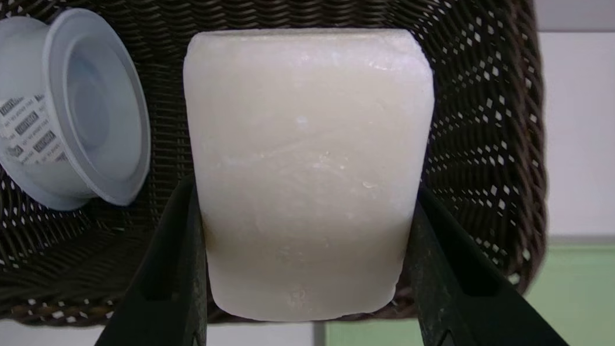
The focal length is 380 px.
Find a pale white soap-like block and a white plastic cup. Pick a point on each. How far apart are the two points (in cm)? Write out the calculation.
Pale white soap-like block: at (307, 161), depth ≈ 10.3 cm
White plastic cup: at (59, 111), depth ≈ 17.0 cm
Gap in the image plane ≈ 11.1 cm
Depth gap = 17.0 - 10.3 = 6.7 cm
Distance = sqrt(gap in the image plane^2 + depth gap^2) = sqrt(11.1^2 + 6.7^2) = 13.0 cm
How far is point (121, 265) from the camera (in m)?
0.210
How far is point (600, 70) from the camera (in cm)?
30.4
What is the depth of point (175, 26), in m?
0.253
